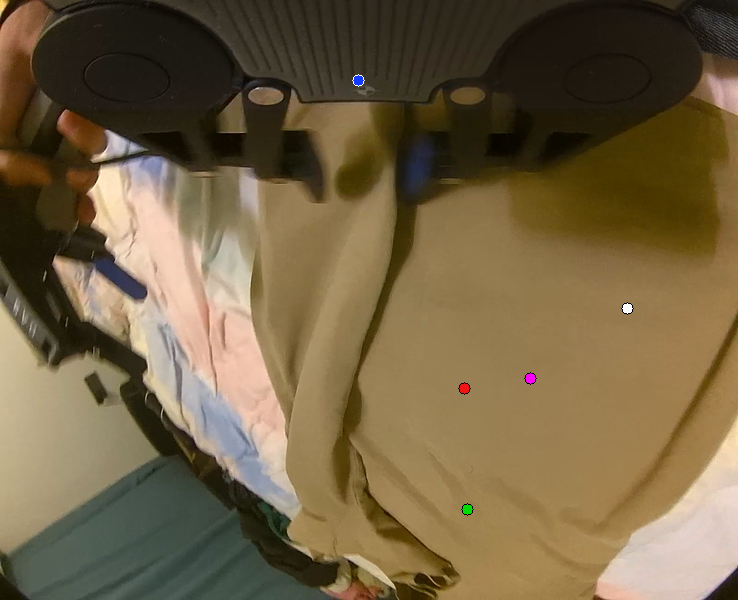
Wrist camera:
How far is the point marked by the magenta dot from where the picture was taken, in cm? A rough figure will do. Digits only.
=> 15
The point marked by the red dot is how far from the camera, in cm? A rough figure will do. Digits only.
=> 18
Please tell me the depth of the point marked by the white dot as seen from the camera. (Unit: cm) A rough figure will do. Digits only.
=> 11
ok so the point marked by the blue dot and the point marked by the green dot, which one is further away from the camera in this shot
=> point marked by the green dot
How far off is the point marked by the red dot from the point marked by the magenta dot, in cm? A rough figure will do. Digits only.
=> 4
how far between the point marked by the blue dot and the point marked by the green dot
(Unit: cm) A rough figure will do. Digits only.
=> 29
